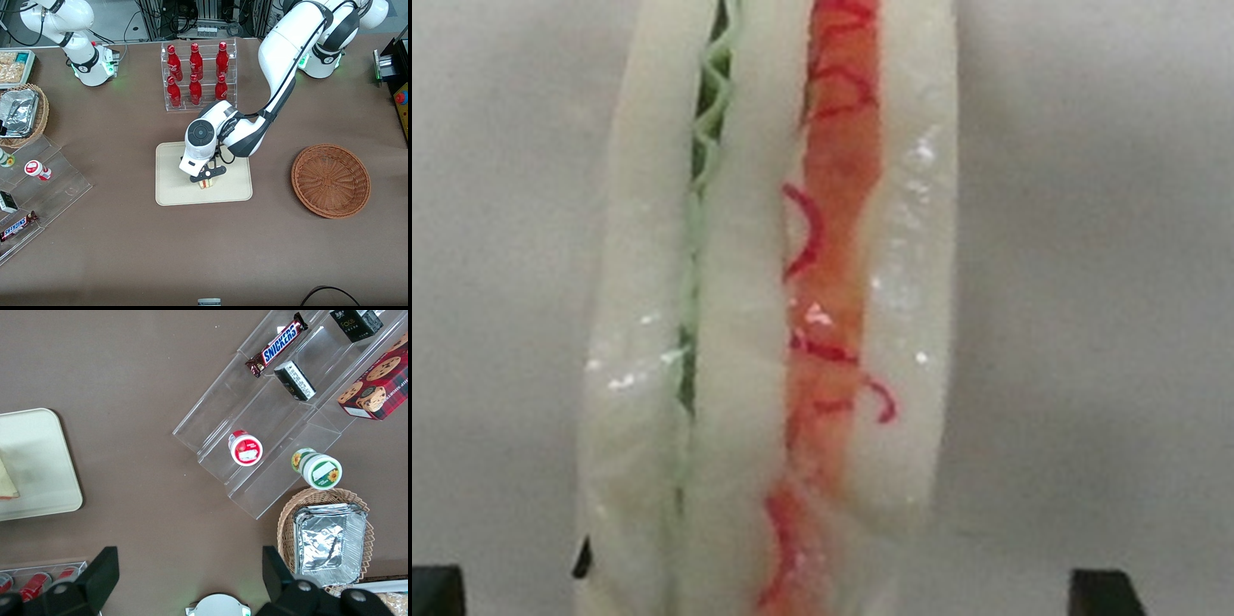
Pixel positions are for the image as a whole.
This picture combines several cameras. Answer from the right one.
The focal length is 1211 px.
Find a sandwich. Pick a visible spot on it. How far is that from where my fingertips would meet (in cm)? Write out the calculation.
Where the fingertips would meet: pixel (776, 602), depth ~ 16.3 cm
Sandwich: pixel (768, 418), depth ~ 15.6 cm
Ahead = object depth - fingertip depth = 15.6 - 16.3 = -0.7 cm
Right of the fingertips ~ 0.0 cm
Down from the fingertips ~ -2.6 cm
Distance = sqrt(ahead**2 + right**2 + down**2) = sqrt((-0.7)**2 + 0.0**2 + (-2.6)**2) = 2.7 cm
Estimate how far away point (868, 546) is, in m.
0.15
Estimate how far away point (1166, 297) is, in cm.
22.5
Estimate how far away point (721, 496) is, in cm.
15.3
